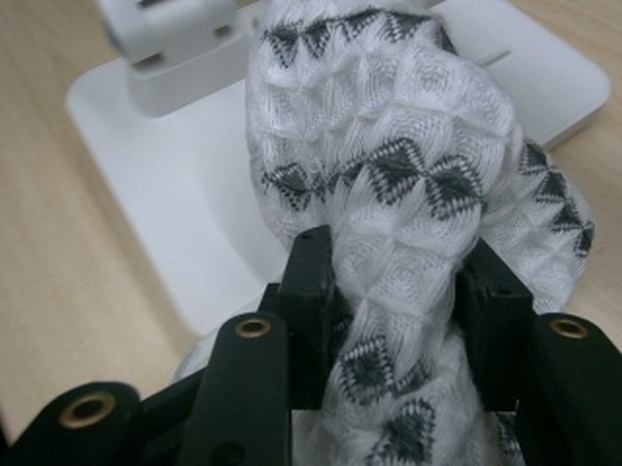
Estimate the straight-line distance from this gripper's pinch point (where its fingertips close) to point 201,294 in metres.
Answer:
0.055

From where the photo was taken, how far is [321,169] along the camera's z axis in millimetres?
92

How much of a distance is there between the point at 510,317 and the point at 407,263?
0.019m

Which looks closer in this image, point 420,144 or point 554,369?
point 554,369

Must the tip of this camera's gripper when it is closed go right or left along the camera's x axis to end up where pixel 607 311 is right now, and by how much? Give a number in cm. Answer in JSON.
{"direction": "right", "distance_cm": 6.9}

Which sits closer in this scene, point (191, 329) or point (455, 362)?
point (455, 362)

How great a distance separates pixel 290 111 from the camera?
0.094 m

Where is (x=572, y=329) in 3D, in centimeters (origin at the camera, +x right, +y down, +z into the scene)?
(4.3, 1.6, 6.5)

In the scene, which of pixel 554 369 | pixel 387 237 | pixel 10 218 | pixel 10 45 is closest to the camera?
pixel 554 369

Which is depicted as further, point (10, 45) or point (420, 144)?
point (10, 45)

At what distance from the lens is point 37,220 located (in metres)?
0.149

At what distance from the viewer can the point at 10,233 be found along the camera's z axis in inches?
5.80

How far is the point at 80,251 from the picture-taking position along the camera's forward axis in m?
0.141

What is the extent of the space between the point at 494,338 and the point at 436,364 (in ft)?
0.035

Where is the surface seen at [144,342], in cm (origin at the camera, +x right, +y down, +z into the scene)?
(-4.6, 3.1, 12.3)

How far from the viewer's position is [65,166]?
0.526 feet

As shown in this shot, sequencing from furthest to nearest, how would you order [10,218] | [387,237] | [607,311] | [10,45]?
[10,45], [10,218], [607,311], [387,237]

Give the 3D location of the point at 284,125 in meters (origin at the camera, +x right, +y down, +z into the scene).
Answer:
(-0.006, -0.024, 0.095)

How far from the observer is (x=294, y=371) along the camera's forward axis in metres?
0.073

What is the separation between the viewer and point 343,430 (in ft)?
0.221

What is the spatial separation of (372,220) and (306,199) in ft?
0.077

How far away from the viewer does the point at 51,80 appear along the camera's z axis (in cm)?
18.6

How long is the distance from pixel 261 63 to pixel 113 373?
0.089 m

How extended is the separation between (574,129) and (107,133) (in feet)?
0.568

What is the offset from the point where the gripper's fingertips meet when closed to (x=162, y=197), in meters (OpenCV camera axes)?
(-0.069, -0.019, 0.037)

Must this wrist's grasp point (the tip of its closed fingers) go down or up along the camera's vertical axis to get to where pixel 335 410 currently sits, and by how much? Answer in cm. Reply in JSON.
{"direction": "down", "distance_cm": 2.3}
